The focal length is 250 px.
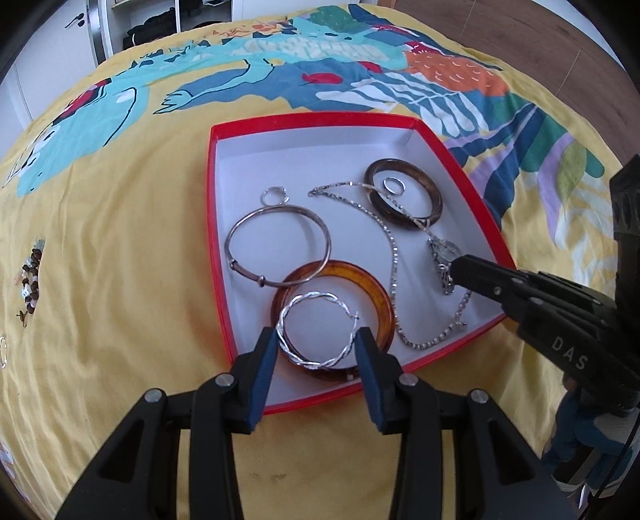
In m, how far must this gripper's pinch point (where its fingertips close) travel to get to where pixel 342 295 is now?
0.036

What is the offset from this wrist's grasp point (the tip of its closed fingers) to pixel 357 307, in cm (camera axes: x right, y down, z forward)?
(2.6, -1.1, 2.4)

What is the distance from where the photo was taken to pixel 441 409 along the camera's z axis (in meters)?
0.065

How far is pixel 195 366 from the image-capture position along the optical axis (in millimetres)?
125

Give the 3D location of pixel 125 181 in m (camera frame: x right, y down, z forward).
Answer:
(-0.183, -0.084, 0.171)

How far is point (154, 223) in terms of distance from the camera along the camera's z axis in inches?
6.24

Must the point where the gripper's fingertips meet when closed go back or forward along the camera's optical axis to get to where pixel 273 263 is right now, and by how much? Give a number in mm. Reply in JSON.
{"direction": "forward", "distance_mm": 27}

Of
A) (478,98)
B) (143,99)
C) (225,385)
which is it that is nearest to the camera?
(225,385)

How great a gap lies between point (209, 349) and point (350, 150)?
0.676 feet

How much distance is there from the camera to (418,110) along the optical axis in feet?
0.870

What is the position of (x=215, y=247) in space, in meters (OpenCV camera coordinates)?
(-0.056, -0.012, 0.127)

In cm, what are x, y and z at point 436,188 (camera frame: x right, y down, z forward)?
(11.2, -7.6, 20.2)

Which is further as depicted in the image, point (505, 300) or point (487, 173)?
point (487, 173)

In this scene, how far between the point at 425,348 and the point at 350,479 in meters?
0.099

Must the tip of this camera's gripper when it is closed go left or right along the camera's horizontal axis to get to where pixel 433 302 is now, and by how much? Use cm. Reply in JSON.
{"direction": "right", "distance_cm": 8.6}

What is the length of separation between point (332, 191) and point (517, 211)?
22.3 centimetres

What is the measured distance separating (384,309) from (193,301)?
0.400 ft

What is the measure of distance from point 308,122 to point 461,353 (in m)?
0.222

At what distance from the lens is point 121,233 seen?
0.495 ft

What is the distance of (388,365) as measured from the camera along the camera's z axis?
8.7 cm

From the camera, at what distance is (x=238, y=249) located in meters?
0.159

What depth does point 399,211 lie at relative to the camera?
184 millimetres

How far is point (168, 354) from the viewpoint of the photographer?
0.408ft

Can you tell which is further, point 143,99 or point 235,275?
point 143,99

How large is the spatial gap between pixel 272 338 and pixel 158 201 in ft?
0.499

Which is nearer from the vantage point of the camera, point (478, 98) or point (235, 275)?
point (235, 275)

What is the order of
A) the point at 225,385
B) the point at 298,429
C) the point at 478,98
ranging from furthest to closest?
the point at 478,98, the point at 298,429, the point at 225,385
